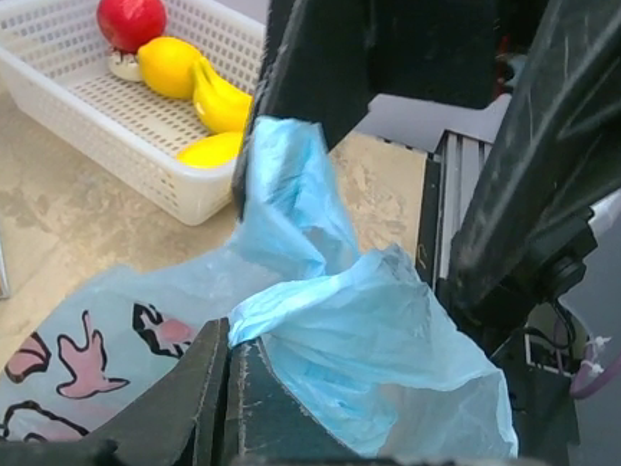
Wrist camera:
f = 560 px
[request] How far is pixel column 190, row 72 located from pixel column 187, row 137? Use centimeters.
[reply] 7.6
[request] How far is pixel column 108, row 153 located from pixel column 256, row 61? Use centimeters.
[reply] 22.3
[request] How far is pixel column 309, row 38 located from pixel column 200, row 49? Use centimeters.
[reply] 58.5
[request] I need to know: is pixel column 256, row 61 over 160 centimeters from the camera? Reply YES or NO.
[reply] NO.
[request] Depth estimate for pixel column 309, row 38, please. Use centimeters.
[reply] 15.2
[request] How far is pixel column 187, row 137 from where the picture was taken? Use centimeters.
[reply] 63.7
